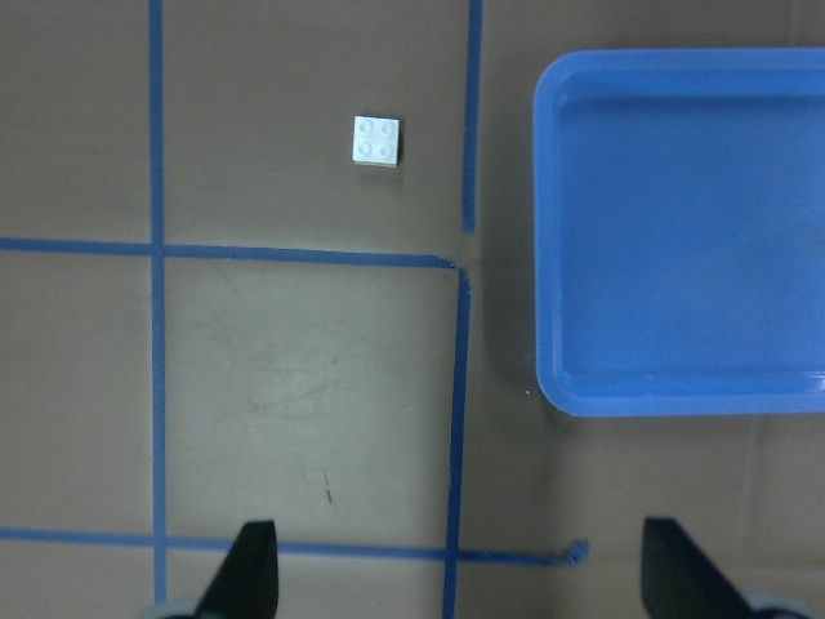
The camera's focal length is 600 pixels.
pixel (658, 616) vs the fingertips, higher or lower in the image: lower
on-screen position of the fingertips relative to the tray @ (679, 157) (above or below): below
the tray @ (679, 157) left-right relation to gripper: right
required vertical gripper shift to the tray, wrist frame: 14.0 centimeters up
